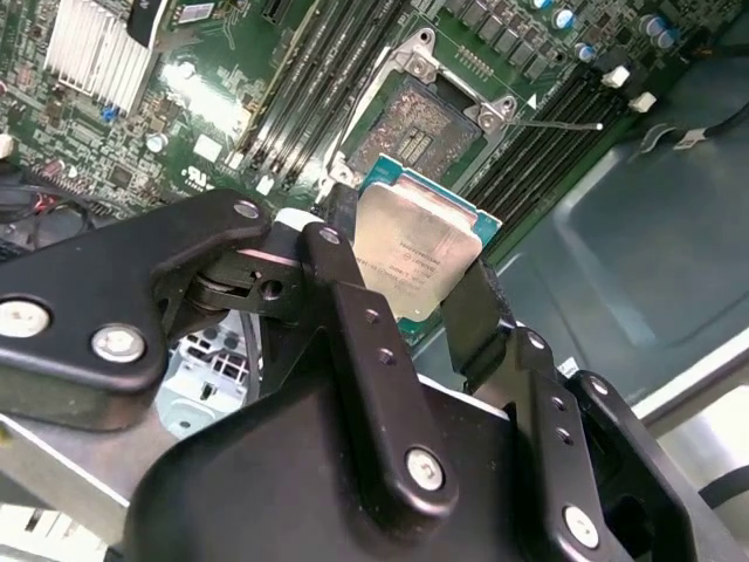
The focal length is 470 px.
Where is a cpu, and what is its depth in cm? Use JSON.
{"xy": [412, 228], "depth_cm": 14.4}
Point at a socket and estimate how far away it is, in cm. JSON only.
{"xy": [412, 131], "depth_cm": 25.4}
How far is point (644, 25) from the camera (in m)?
0.221
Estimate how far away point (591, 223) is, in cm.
24.8
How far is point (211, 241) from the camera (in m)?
0.090
